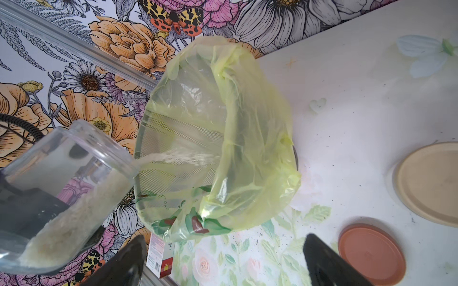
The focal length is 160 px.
Measured in the wrist cam image, the red lid's vertical distance from the end effector's aim line is 6 in down.
The off-center distance of the red lid from the gripper centerline is 9 in to the right.
In the photo, the yellow-green bag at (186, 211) is found to the left of the gripper.
Moving straight along its axis, the tool tip reaches the level of the red lid after 4 in.
